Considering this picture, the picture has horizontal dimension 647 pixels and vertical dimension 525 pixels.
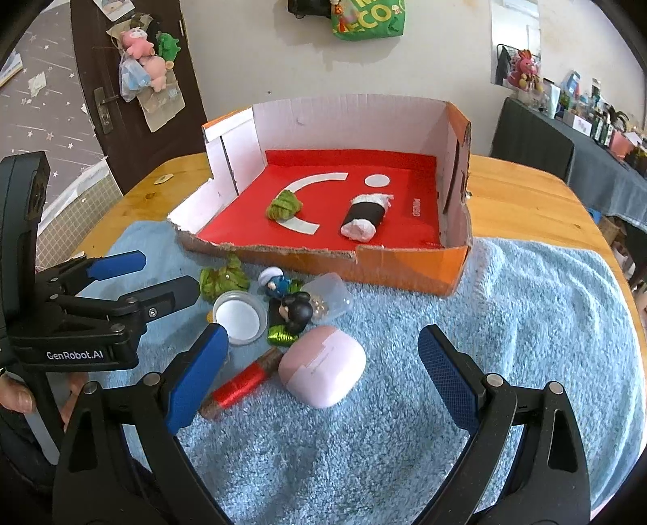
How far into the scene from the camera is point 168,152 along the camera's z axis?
47.45 inches

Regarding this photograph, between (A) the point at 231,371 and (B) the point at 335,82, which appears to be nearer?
(A) the point at 231,371

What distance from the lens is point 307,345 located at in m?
0.145

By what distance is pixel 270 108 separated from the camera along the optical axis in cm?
31.1

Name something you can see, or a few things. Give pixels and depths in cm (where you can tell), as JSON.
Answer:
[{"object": "red spool", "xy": [239, 386], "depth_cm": 14.0}, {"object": "clear round lid", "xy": [239, 317]}, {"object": "open cardboard box", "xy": [404, 275], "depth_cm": 16.6}, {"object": "black-and-white roll", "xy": [365, 216], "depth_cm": 22.5}, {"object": "pink case", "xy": [322, 372], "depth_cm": 13.1}]

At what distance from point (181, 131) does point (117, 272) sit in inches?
60.52

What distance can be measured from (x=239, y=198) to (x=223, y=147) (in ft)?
0.242

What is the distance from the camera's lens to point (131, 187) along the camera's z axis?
1.003m

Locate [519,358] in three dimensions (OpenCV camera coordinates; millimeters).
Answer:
(140, 72, 125)

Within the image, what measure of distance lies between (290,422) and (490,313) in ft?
0.522

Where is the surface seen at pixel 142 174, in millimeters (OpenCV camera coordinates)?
(-986, -461, 1063)

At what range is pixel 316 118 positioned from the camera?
1.012 ft

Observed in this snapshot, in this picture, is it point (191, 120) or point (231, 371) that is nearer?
point (231, 371)

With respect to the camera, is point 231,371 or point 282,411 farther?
point 231,371

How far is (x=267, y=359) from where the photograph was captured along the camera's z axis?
152 mm

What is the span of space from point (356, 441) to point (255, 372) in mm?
77

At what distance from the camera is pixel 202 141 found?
4.821 ft

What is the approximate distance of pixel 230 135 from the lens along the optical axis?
0.288 meters
